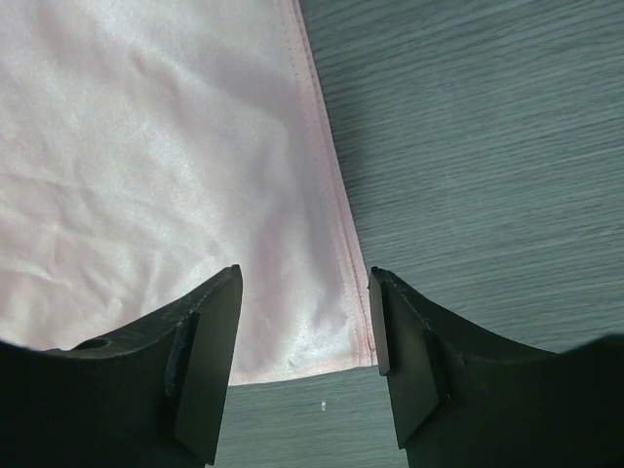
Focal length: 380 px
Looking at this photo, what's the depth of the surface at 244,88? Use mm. The surface at 244,88 sits about 163 mm away.
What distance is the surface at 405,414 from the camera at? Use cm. It's roughly 10.0 cm from the lens.
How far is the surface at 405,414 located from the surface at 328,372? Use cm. roughly 13.1 cm
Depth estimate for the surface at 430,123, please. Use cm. 16.3 cm.
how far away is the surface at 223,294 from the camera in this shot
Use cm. 11.8 cm or so.
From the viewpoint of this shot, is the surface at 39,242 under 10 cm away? no
